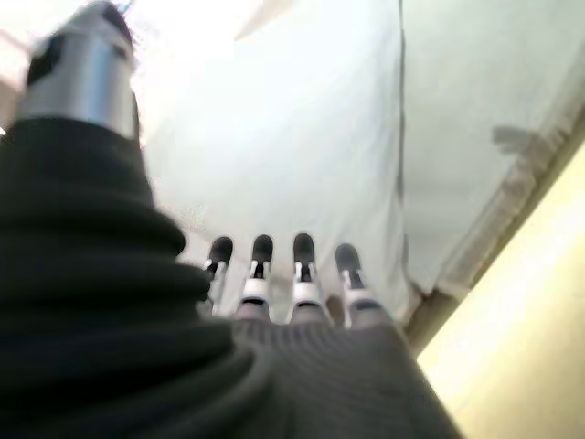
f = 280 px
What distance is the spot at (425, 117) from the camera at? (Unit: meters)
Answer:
0.514 meters or so.
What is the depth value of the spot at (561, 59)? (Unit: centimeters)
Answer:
49.1 centimeters, roughly.
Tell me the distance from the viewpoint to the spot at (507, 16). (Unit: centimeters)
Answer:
It's 54.7 centimeters away.
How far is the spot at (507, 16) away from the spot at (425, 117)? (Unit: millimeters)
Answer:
Approximately 254 millimeters.
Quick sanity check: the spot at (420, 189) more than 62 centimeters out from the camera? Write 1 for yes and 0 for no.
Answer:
0
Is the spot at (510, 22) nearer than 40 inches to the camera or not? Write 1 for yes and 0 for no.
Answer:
1
